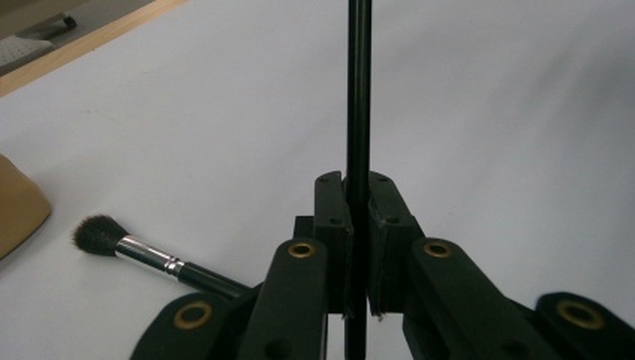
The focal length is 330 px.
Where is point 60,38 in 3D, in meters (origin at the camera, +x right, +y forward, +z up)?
(-1.321, 1.655, 0.726)

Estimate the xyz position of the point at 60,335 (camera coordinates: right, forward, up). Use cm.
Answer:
(-13.7, 17.2, -8.3)

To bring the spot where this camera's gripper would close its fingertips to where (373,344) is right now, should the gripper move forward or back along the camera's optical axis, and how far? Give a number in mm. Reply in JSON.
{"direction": "forward", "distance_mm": 40}

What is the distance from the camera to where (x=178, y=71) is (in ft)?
1.01

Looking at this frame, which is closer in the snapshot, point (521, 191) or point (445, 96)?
point (521, 191)

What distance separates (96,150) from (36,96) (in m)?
0.12

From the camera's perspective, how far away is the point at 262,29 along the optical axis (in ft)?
1.11

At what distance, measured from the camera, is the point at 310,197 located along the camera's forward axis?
20.8 centimetres

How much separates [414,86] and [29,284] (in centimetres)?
29.2

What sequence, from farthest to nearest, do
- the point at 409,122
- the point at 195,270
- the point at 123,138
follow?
the point at 123,138
the point at 409,122
the point at 195,270

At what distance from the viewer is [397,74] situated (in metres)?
0.27

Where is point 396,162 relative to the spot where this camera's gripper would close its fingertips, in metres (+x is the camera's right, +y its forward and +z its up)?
(0.042, 0.104, 0.019)

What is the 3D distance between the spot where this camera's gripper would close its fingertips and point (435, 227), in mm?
95

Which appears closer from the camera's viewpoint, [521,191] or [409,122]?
[521,191]

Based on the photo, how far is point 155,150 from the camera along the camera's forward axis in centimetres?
24.8

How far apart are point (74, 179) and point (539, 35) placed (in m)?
0.40

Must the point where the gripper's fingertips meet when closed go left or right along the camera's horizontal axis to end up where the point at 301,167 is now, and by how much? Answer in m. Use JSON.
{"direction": "left", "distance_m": 0.021}

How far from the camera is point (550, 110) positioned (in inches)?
9.03

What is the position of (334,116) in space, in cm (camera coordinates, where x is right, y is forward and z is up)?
(1.3, 24.9, 4.9)

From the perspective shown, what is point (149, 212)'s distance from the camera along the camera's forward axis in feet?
0.70

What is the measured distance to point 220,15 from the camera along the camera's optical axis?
1.199 feet

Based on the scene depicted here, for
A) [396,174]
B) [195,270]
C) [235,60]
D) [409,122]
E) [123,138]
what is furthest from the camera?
[235,60]

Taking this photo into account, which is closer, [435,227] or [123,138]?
[435,227]

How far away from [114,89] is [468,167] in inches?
12.27

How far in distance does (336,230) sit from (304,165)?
0.15 metres

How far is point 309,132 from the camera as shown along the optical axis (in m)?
0.24

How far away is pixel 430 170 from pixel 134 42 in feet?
1.11
